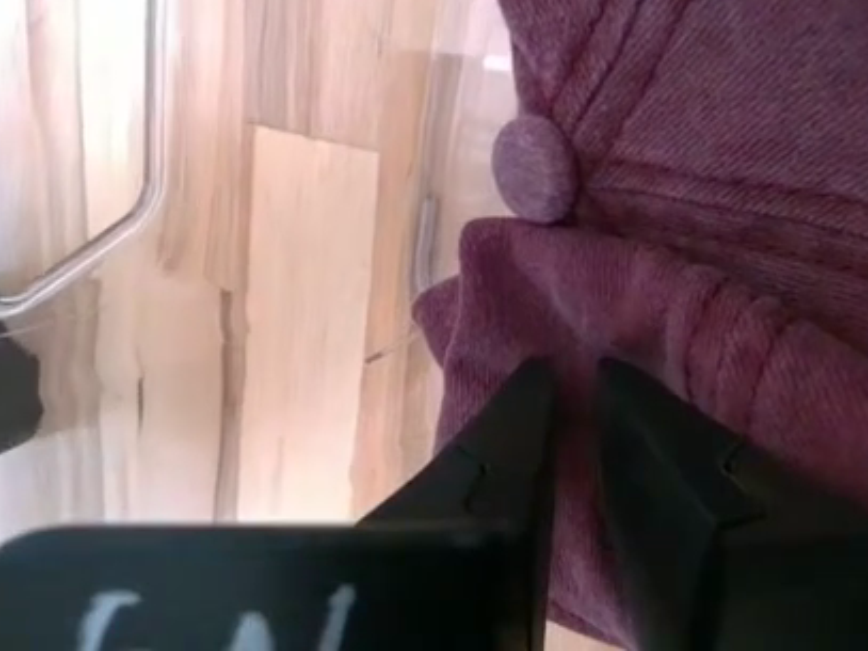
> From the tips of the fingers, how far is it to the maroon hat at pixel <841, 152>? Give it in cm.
Estimated at 5.6 cm.
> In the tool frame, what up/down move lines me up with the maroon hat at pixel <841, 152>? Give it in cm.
The gripper should go 3.7 cm up.
